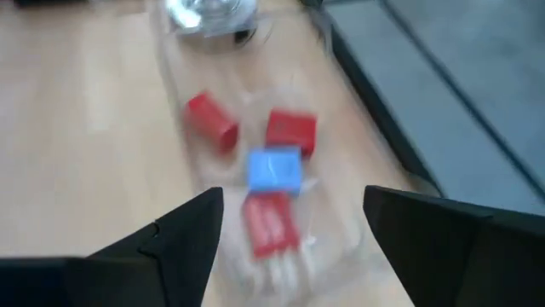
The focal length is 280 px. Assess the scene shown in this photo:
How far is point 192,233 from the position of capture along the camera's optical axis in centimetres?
7.6

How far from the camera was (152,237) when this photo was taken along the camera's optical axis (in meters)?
0.066

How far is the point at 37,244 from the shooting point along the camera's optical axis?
0.255 meters

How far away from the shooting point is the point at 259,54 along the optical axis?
0.397m

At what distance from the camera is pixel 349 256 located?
28.5 centimetres

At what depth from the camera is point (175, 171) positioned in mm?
304

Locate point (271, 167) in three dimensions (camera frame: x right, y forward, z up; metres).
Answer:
(0.000, 0.288, -0.015)

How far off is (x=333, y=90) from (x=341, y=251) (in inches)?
8.32

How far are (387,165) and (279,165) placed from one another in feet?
0.466

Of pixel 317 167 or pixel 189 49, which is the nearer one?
pixel 317 167

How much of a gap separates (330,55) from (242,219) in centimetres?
27.5

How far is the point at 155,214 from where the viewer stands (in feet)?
0.921

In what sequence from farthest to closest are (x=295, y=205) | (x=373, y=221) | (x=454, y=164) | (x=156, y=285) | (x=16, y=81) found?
1. (x=454, y=164)
2. (x=16, y=81)
3. (x=295, y=205)
4. (x=373, y=221)
5. (x=156, y=285)

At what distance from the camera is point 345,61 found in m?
0.404

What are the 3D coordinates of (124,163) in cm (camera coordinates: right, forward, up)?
(-15.9, 30.1, -1.1)

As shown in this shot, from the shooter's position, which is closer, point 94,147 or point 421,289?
point 421,289

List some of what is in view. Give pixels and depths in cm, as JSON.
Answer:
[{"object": "cube", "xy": [274, 169], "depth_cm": 28.7}]

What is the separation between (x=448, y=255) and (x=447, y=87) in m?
1.923
